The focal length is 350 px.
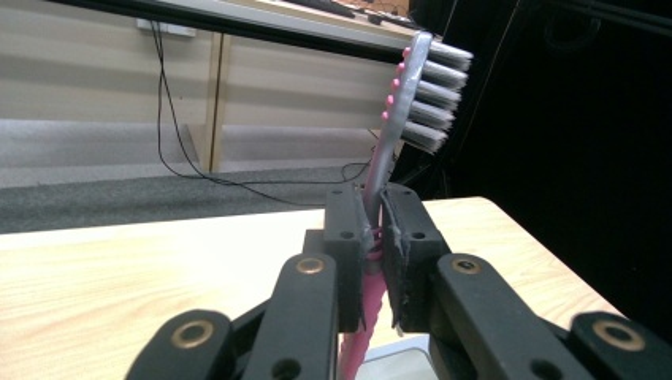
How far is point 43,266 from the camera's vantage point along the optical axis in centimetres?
29.9

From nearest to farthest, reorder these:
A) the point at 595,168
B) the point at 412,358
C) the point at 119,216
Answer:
the point at 412,358 → the point at 595,168 → the point at 119,216

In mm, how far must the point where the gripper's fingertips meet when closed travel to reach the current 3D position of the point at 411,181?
1605

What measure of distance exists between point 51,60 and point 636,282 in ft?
6.319

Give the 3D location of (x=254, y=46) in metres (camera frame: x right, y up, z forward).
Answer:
(-0.315, 0.552, 1.318)

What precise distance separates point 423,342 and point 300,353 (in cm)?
18.0

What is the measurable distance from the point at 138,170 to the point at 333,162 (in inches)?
39.17

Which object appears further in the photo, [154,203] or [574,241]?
[154,203]

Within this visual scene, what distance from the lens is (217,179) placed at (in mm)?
1558

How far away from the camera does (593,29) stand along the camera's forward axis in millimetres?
1114

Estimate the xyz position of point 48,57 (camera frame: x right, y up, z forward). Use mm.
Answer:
(-879, 405, 1042)

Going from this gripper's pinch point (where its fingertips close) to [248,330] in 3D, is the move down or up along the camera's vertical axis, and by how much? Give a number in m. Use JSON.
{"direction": "down", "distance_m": 0.019}

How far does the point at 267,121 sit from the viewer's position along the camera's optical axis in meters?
1.557

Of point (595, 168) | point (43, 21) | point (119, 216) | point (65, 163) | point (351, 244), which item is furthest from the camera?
point (65, 163)

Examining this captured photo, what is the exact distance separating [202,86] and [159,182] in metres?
0.448

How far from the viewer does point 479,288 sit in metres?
0.063

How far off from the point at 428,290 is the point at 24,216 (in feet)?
4.876

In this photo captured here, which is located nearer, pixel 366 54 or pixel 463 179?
pixel 366 54

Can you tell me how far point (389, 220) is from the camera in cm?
9.1

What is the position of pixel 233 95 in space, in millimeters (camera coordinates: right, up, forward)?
(-420, 387, 1406)

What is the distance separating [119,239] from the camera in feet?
1.130

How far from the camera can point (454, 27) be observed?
1375 mm

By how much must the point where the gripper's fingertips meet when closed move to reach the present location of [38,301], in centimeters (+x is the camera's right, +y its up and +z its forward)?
(-24.9, -8.3, 16.2)

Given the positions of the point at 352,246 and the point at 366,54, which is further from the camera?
the point at 366,54

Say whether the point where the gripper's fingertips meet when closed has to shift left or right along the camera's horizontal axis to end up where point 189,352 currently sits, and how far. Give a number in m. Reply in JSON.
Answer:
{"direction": "left", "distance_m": 0.032}

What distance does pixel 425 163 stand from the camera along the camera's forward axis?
162.1 cm

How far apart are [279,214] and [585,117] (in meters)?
1.187
